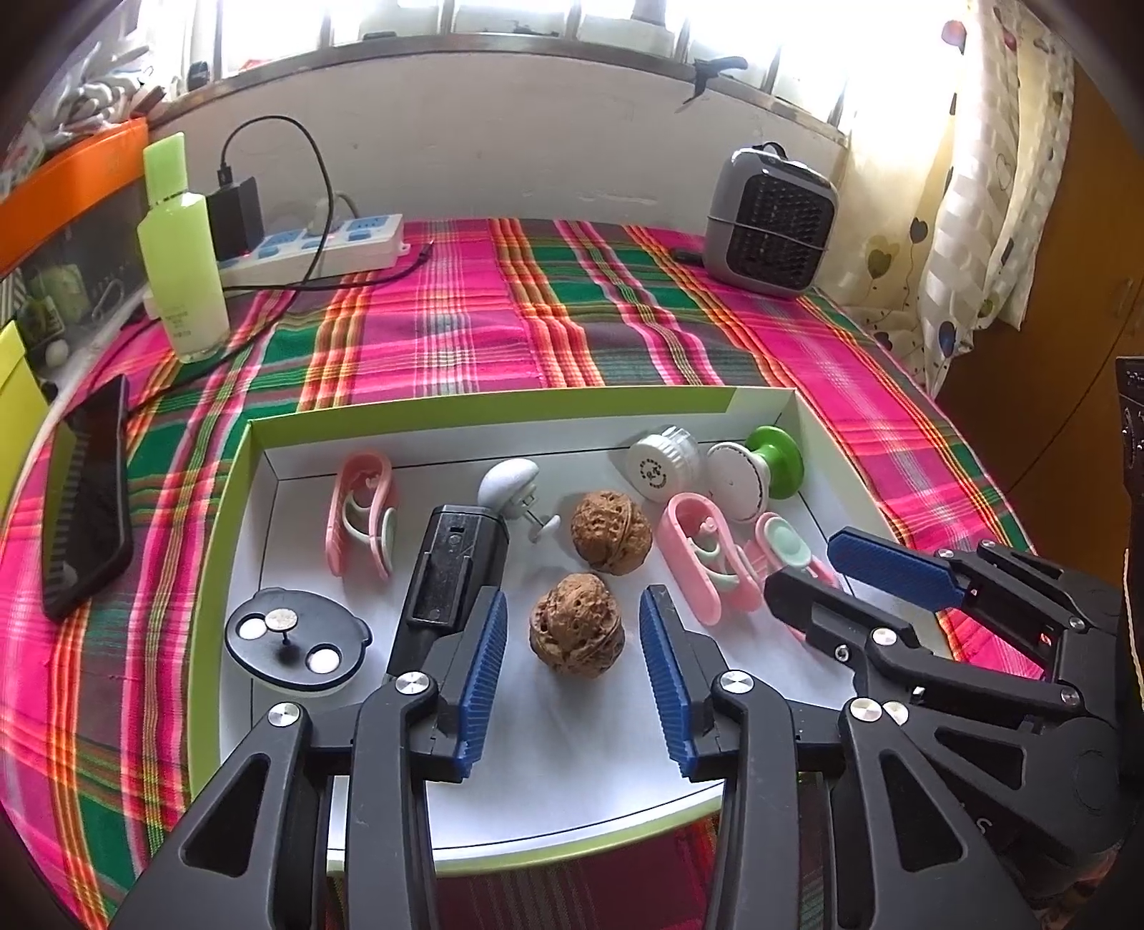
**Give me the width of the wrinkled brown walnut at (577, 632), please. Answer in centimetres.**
about 2.8 centimetres

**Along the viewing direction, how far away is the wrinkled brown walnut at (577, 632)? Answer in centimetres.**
about 11.4 centimetres

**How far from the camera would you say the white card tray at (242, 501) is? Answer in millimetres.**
about 125 millimetres

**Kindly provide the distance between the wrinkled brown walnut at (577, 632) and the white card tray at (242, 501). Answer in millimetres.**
about 124 millimetres

